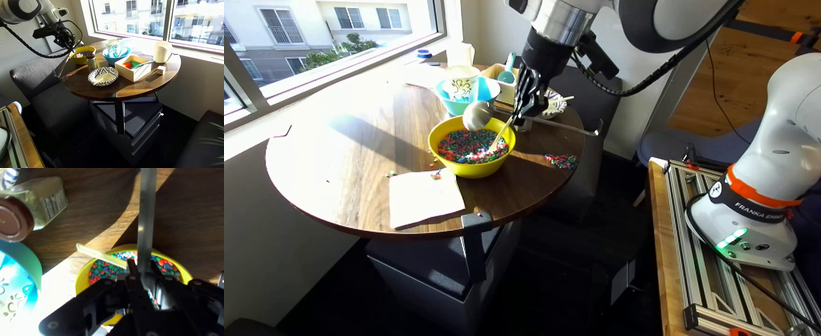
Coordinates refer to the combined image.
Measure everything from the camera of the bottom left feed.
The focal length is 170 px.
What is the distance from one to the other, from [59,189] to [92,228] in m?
0.07

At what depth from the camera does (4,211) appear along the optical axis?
0.15 meters

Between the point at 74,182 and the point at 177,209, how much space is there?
0.472 ft

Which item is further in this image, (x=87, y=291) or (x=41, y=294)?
(x=41, y=294)

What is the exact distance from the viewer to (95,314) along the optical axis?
10.7cm

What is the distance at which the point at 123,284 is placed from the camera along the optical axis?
126 mm

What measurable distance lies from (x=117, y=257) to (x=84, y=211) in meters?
0.08

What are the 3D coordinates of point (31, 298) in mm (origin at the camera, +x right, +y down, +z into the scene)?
(-136, 78, 286)

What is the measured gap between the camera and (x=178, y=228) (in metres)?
0.25

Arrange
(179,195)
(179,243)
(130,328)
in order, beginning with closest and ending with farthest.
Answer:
(130,328) → (179,195) → (179,243)

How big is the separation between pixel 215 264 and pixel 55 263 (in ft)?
0.89

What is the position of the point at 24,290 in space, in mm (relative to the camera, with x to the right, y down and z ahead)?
(-140, 62, 272)

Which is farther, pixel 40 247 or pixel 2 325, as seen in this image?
pixel 40 247

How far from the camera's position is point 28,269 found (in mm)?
255

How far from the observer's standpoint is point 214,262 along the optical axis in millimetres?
271

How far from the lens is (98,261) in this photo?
0.831 ft

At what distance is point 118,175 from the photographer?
21.9 centimetres
